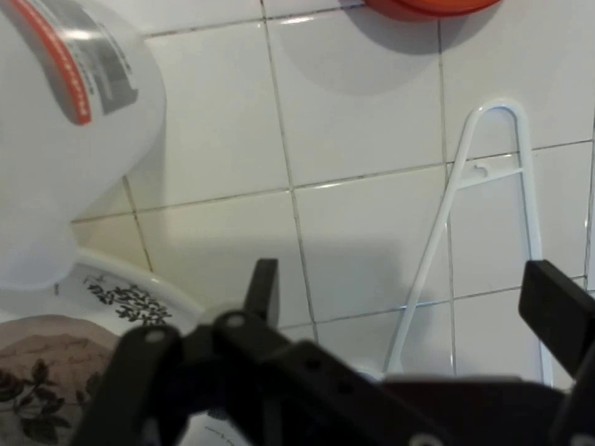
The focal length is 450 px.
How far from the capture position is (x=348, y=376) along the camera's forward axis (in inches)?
3.44

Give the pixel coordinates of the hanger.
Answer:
[438,225]

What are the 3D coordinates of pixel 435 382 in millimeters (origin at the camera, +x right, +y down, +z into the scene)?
(29, 34, 95)

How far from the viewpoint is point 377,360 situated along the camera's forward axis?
0.382m

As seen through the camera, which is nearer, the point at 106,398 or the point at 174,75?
the point at 106,398

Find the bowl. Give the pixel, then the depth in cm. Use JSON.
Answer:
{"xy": [147, 282], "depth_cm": 28.0}

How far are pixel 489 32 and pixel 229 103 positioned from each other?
0.182 m

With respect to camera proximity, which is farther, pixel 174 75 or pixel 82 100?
pixel 174 75

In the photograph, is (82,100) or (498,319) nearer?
(82,100)

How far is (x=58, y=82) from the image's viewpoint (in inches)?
6.22

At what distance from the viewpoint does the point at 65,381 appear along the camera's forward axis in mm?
354

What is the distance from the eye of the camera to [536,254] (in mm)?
354

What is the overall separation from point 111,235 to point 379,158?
20.2 cm

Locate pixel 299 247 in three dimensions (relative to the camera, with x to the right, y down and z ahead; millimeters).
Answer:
(2, 19, 347)

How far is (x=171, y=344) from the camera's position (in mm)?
106

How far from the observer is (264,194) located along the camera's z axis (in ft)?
1.092

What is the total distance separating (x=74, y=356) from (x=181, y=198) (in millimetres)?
146

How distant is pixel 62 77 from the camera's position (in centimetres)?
16.0

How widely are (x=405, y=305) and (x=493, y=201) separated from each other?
0.351ft
